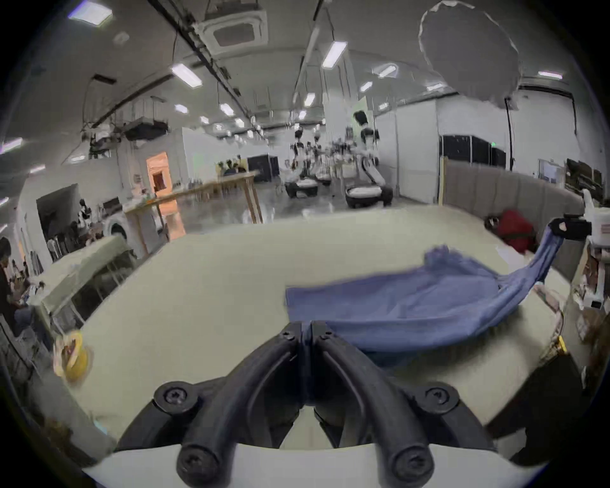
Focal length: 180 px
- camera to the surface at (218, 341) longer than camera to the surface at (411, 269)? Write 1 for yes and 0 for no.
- 0
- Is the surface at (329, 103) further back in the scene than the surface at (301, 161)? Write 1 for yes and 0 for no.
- 1
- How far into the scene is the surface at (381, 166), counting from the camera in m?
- 3.61 m
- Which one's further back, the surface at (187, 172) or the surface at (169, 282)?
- the surface at (187, 172)
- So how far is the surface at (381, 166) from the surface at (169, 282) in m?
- 4.23 m
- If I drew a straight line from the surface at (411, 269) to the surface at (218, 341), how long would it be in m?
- 0.55 m
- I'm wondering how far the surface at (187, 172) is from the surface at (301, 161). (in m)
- 4.73 m
